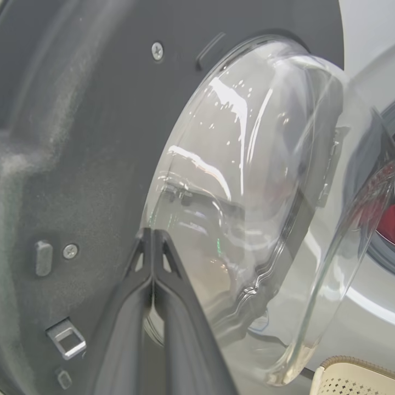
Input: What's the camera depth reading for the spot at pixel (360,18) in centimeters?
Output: 34.4 cm
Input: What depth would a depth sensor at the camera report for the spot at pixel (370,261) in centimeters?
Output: 46.2 cm
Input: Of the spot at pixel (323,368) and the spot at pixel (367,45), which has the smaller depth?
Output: the spot at pixel (367,45)
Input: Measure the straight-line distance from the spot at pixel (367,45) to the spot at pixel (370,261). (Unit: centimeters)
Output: 31.6 cm
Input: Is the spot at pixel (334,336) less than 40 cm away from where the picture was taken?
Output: no
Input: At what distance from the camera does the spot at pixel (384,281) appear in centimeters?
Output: 45.8 cm
